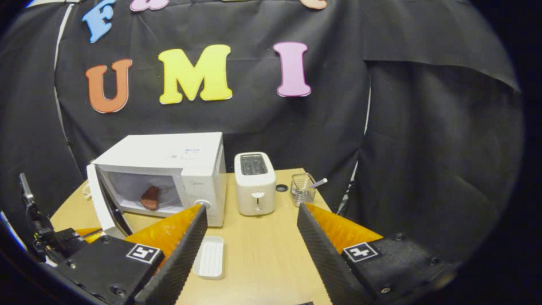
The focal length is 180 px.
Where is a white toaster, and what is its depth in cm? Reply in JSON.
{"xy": [254, 169], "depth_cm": 61.1}
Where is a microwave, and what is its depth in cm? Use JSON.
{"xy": [172, 162], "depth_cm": 47.5}
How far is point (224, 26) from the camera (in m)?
0.750
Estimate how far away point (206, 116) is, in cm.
88.0
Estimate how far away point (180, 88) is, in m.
0.831
